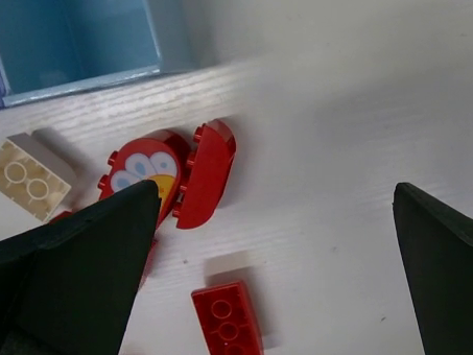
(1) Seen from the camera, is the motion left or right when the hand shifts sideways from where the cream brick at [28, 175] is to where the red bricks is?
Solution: right
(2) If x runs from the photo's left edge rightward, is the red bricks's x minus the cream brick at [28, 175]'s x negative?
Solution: no
